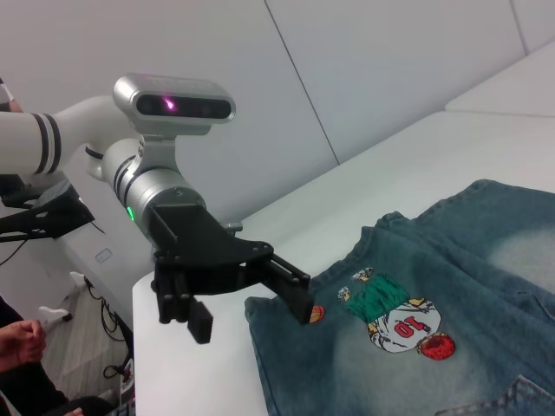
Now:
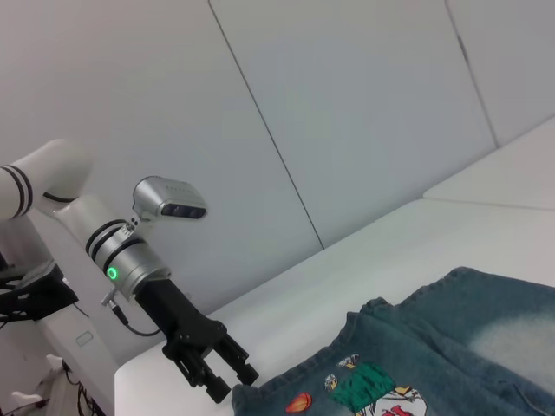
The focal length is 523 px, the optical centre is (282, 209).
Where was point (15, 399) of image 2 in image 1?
[42, 313]
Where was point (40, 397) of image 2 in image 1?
[66, 311]
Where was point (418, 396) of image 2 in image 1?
[433, 307]
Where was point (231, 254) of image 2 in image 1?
[243, 171]
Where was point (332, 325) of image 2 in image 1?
[346, 240]
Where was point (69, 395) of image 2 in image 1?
[93, 309]
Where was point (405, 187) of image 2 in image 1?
[425, 99]
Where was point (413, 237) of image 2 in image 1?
[432, 150]
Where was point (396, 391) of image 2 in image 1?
[410, 302]
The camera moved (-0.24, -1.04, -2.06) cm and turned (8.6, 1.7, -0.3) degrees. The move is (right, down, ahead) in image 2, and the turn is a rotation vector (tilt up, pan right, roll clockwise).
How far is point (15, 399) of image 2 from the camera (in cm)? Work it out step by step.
Same point in image 1: (42, 313)
Lens distortion: small
Without the rotation = (42, 313) rotated by (-8.6, -1.7, 0.3) degrees = (11, 399)
Parallax in x = 11 - 15 = -4 px, too small to triangulate
Depth by eye ~ 259.3 cm
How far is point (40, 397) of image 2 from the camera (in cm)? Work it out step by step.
Same point in image 1: (66, 311)
Lens distortion: small
Without the rotation = (66, 311) rotated by (-8.6, -1.7, 0.3) degrees = (37, 396)
Parallax in x = 37 - 40 = -3 px, too small to triangulate
Depth by eye ~ 258.0 cm
